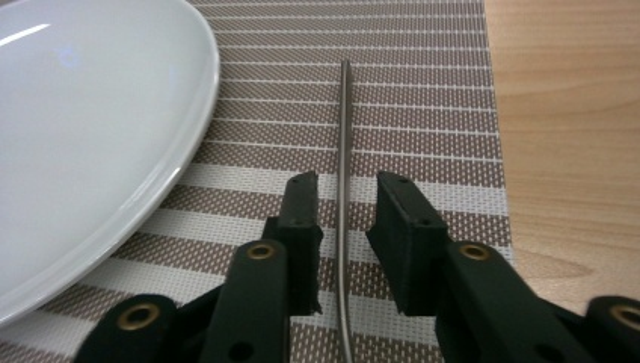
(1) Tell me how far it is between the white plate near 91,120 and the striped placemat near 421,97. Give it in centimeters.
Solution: 15.9 centimeters
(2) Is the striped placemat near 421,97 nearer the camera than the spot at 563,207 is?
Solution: no
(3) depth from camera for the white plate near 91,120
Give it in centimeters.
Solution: 16.0 centimeters
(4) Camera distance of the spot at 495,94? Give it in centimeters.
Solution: 14.3 centimeters
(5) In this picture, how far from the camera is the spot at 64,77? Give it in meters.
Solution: 0.178 meters
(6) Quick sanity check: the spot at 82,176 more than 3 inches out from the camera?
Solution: yes
